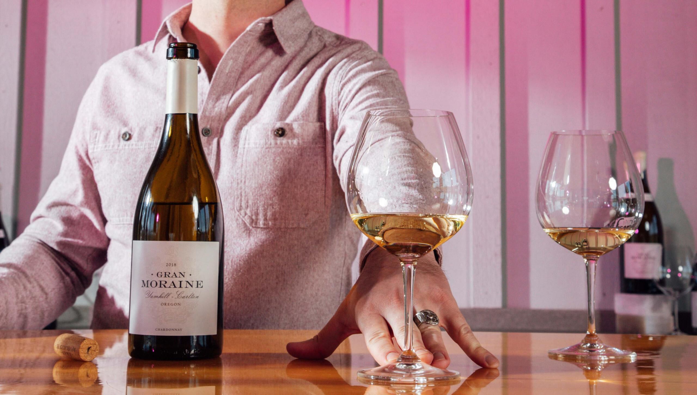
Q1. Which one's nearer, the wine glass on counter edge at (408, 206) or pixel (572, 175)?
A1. the wine glass on counter edge at (408, 206)

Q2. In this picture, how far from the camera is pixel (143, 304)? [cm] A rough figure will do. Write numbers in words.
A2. ninety centimetres

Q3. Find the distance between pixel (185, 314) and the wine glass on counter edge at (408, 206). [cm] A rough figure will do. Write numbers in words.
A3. twenty-three centimetres

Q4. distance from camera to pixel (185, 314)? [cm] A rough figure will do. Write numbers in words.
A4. ninety centimetres

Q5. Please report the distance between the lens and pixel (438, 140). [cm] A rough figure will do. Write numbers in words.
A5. eighty-four centimetres

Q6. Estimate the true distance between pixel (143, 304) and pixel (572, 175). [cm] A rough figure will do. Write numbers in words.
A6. forty-six centimetres

